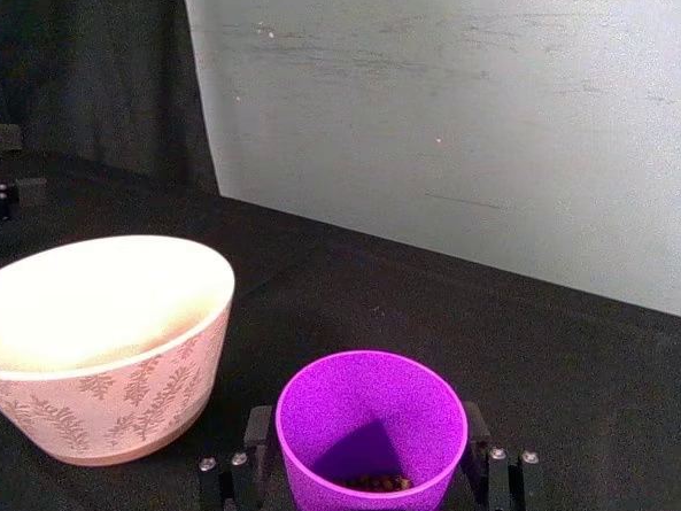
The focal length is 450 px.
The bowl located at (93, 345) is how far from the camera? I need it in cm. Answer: 28.3
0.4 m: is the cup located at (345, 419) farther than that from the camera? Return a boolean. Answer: False
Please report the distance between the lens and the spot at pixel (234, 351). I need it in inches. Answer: 12.5
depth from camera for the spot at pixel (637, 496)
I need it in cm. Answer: 23.2
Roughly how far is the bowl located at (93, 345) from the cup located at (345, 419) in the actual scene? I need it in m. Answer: 0.198
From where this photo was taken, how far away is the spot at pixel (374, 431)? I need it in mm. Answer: 167
